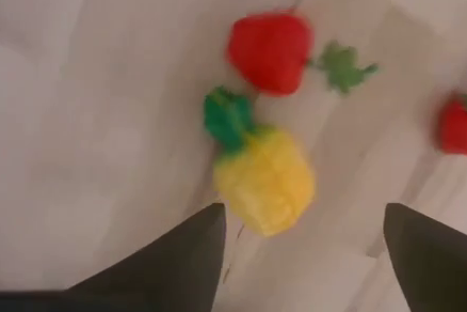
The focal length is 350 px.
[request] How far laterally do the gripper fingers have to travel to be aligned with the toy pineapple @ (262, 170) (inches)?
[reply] Left by 0.7 in
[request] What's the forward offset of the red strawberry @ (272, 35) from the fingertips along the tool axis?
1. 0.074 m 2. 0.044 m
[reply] 1
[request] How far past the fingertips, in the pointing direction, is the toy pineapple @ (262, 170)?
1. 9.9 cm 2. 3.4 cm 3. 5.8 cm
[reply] 3
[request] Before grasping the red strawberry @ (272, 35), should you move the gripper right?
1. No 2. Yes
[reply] 1
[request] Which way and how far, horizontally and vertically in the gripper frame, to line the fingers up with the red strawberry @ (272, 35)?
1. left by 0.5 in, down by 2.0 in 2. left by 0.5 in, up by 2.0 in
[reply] 2
